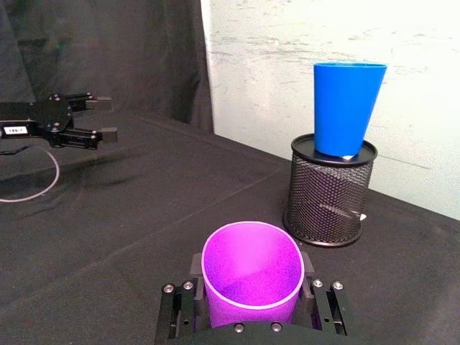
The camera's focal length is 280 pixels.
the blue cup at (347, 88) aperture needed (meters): 0.050
